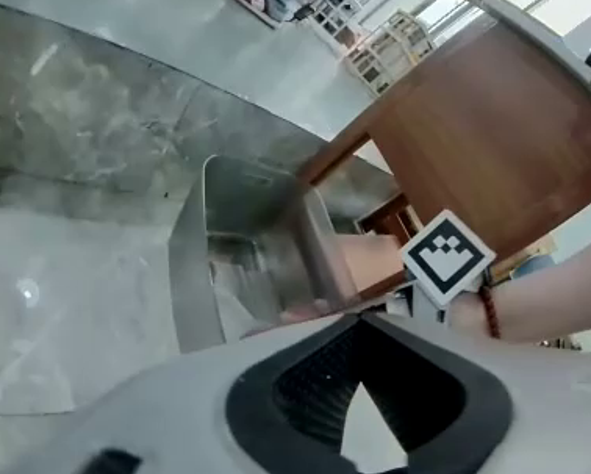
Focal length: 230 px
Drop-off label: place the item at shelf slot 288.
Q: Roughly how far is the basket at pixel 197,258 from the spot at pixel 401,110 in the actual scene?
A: Roughly 0.434 m.
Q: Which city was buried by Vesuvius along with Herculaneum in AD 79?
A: Pompeii was buried along with Herculaneum in AD 79.
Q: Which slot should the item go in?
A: The item should go in shelf slot 288.
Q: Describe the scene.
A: A gripper is held near an open grey bin-like container beside a marbled grey surface. A brown wooden piece of furniture is to the right, with a black-and-white square marker and a person's wrist in front of it. Pale racks or frames stand on a light floor in the background.
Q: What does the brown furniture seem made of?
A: Wood
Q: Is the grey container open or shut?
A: Open at the top
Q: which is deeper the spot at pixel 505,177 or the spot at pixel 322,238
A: It's the spot at pixel 322,238.
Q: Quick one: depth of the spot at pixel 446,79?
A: The camera is 0.308 m from the spot at pixel 446,79.
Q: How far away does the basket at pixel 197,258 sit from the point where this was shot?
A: The depth is 0.324 m.
